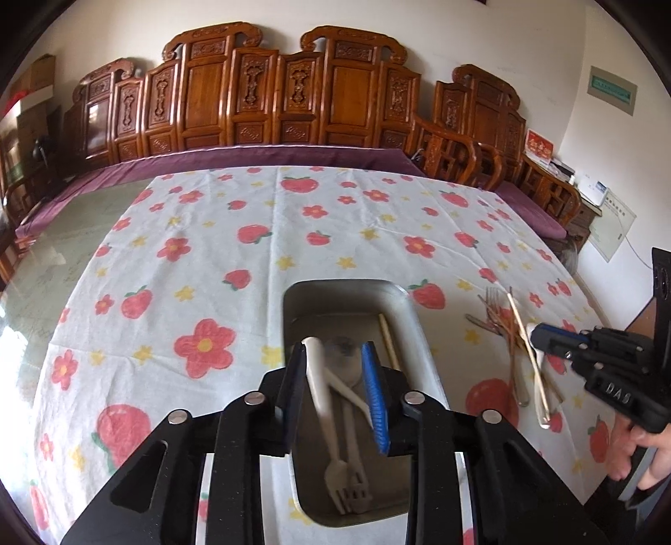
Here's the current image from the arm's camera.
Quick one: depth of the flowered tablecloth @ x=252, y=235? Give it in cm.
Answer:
37.0
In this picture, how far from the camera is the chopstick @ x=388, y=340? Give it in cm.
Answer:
26.7
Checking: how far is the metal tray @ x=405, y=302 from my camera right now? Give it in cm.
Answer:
24.9
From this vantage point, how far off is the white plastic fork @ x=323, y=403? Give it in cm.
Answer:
16.8
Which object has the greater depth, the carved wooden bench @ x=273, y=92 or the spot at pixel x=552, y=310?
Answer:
carved wooden bench @ x=273, y=92
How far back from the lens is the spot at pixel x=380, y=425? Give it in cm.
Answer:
7.2
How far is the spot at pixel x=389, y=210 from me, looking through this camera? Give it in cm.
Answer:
47.5
